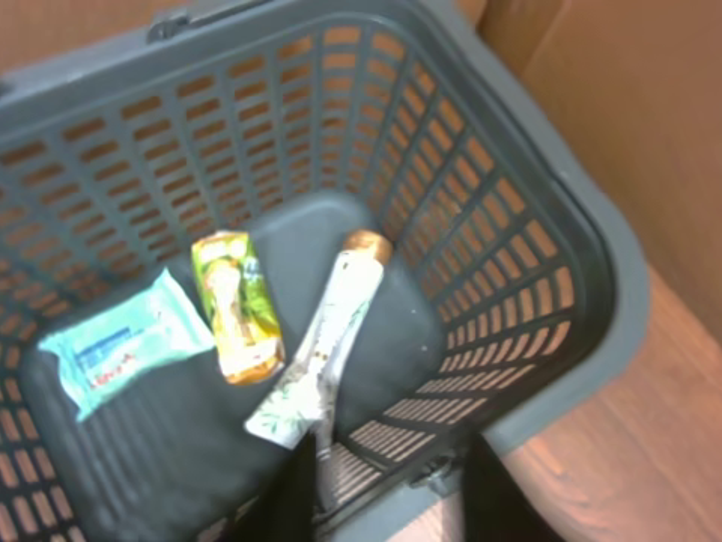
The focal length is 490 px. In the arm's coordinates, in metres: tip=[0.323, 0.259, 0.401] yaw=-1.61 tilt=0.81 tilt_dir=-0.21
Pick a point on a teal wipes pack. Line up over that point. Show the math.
Teal wipes pack: at (149, 331)
Where the gripper would land: (304, 445)
Gap right in the picture ≈ -0.145 m
Gap up in the picture ≈ 0.094 m
Picture right, in the arm's axes = (cos(yaw), sin(yaw)) = (cos(-1.61), sin(-1.61)) = (-0.039, -0.999)
Picture up, in the arm's axes = (-sin(yaw), cos(yaw)) = (0.999, -0.039)
Move = gap right * picture right + gap up * picture up = -0.145 * (-0.039, -0.999) + 0.094 * (0.999, -0.039) = (0.100, 0.141) m
Goal = tip + move = (0.323, 0.259) + (0.100, 0.141) = (0.423, 0.400) m
Length of the move = sqrt(0.100^2 + 0.141^2) = 0.173 m
Lined up to begin with (within 0.02 m)? 0.173 >= 0.02, so no
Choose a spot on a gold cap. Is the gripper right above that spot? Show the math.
Gold cap: at (364, 241)
Where the gripper would land: (304, 445)
Gap right in the picture ≈ 0.045 m
Gap up in the picture ≈ 0.187 m
Picture right, in the arm's axes = (cos(yaw), sin(yaw)) = (cos(-1.61), sin(-1.61)) = (-0.039, -0.999)
Picture up, in the arm's axes = (-sin(yaw), cos(yaw)) = (0.999, -0.039)
Move = gap right * picture right + gap up * picture up = 0.045 * (-0.039, -0.999) + 0.187 * (0.999, -0.039) = (0.185, -0.052) m
Goal = tip + move = (0.323, 0.259) + (0.185, -0.052) = (0.508, 0.207) m
Length of the move = sqrt(0.185^2 + (-0.052)^2) = 0.192 m
Lined up (within 0.02 m)? 0.192 >= 0.02, so no
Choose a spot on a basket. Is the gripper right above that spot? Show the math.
Basket: at (300, 121)
Where the gripper would land: (304, 445)
Gap right in the picture ≈ -0.024 m
Gap up in the picture ≈ 0.251 m
Picture right, in the arm's axes = (cos(yaw), sin(yaw)) = (cos(-1.61), sin(-1.61)) = (-0.039, -0.999)
Picture up, in the arm's axes = (-sin(yaw), cos(yaw)) = (0.999, -0.039)
Move = gap right * picture right + gap up * picture up = -0.024 * (-0.039, -0.999) + 0.251 * (0.999, -0.039) = (0.252, 0.014) m
Goal = tip + move = (0.323, 0.259) + (0.252, 0.014) = (0.575, 0.273) m
Length of the move = sqrt(0.252^2 + 0.014^2) = 0.252 m
Lined up (within 0.02 m)? 0.252 >= 0.02, so no
